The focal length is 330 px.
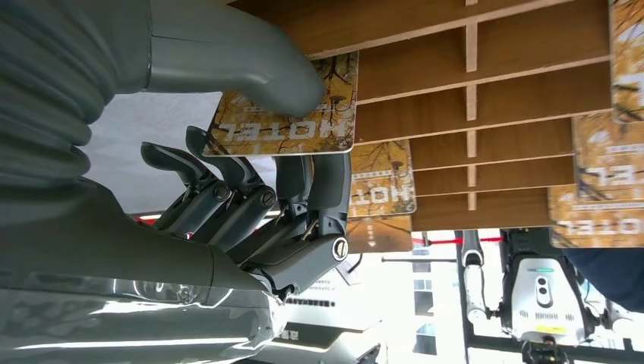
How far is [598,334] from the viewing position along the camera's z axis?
1363mm

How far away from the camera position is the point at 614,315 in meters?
1.334

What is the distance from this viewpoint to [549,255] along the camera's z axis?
1.435 m

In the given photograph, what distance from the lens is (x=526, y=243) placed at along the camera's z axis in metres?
1.472

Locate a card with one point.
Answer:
[304,125]
